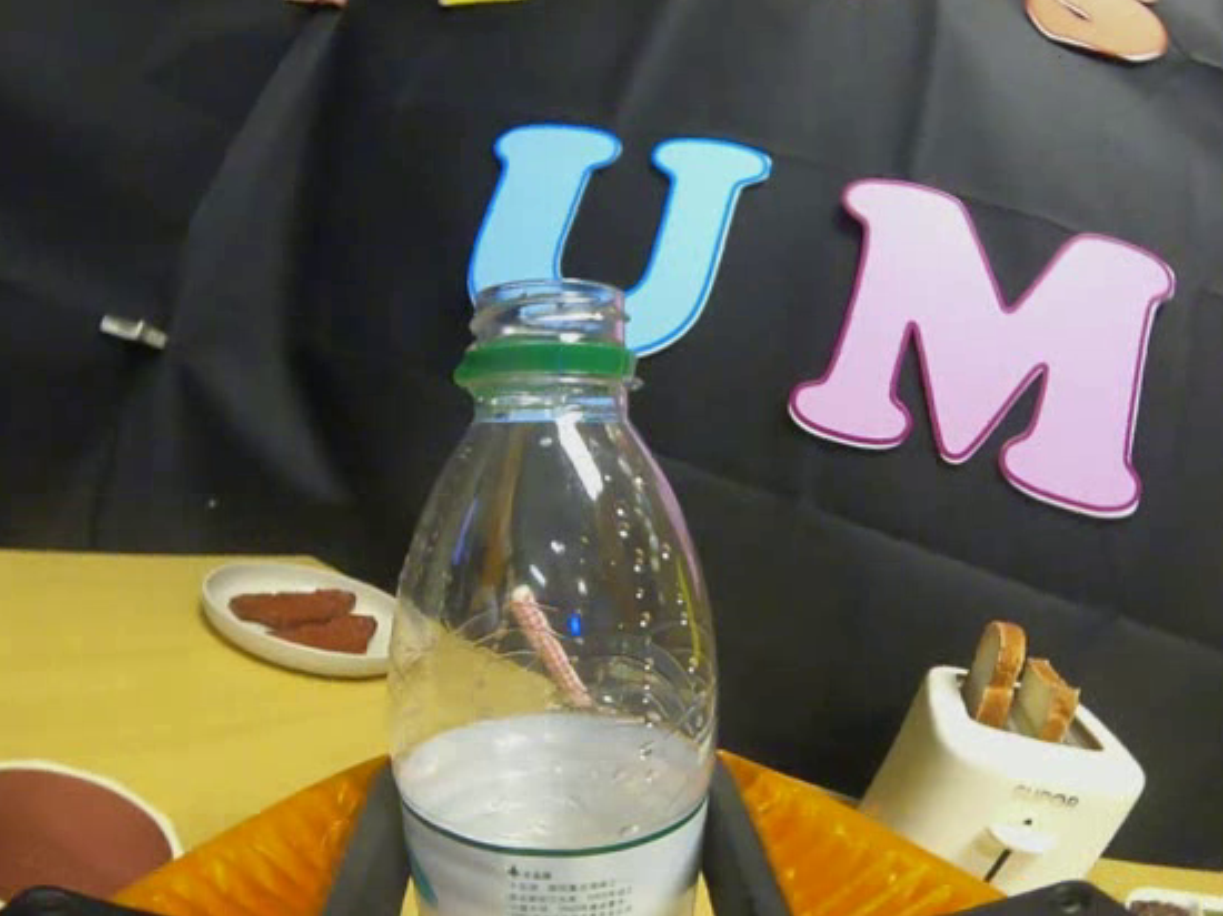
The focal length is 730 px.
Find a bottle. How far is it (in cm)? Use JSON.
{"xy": [554, 708], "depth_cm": 10.6}
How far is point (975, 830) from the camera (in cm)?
23.9
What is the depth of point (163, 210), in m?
0.98
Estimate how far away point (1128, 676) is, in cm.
48.7
